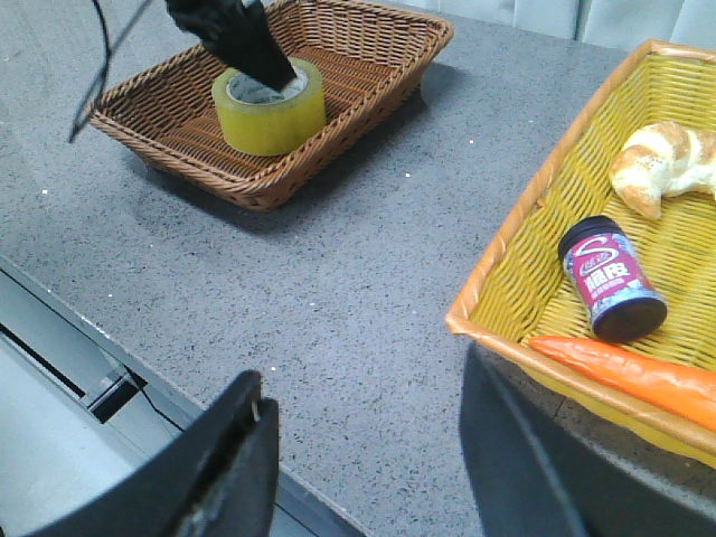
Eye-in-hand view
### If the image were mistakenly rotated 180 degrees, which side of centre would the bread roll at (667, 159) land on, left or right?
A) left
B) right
A

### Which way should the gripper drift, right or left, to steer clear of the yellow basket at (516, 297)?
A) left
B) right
A

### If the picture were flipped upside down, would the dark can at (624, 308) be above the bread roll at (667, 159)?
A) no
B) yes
B

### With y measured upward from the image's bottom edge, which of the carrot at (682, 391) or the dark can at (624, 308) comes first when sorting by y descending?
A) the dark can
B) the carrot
A

